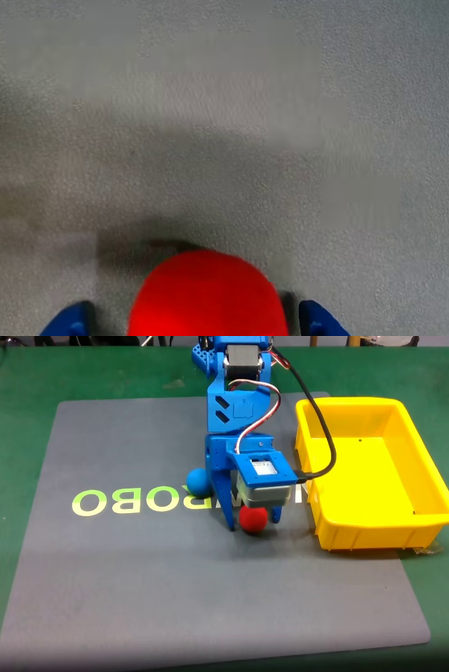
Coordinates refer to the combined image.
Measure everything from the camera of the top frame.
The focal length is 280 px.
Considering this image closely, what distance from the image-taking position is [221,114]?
0.361 feet

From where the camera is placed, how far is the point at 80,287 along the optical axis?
93 millimetres

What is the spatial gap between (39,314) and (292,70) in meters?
0.126

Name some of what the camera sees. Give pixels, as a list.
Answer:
- red ball (208, 307)

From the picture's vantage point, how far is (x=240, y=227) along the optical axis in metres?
0.103

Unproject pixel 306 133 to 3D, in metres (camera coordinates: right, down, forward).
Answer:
(0.032, -0.014, 0.114)

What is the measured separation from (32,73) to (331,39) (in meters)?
0.119

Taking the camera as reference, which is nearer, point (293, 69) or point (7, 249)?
point (7, 249)

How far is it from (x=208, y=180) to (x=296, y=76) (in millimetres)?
56

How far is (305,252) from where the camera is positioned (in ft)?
0.345

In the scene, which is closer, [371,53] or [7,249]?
[7,249]

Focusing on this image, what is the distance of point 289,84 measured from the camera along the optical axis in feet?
0.382

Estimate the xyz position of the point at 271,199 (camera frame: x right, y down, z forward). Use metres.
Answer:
(0.018, 0.011, 0.107)

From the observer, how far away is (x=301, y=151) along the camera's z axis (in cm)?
11.2

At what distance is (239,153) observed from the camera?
10.8 centimetres

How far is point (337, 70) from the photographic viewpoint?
12.1 centimetres

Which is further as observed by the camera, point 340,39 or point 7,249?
point 340,39
